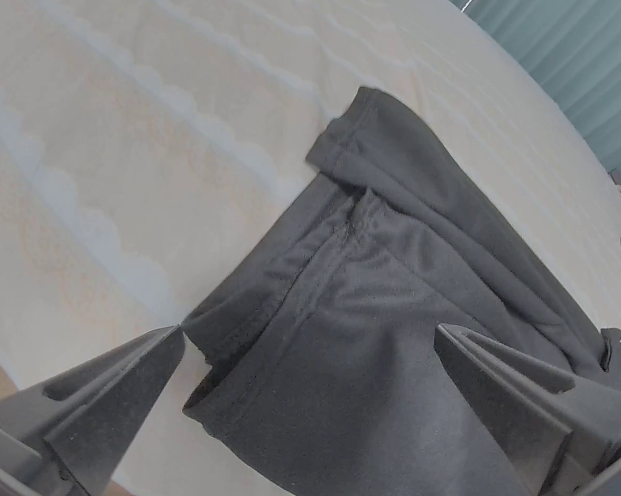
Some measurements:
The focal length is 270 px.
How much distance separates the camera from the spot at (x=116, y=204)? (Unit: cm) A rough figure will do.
10 centimeters

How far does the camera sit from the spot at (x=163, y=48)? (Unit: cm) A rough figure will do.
14 centimeters

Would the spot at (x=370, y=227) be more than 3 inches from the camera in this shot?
Yep

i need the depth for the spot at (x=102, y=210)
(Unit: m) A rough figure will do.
0.10 meters

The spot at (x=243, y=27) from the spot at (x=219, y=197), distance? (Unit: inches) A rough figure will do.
7 inches

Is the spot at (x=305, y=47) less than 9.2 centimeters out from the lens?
Nope

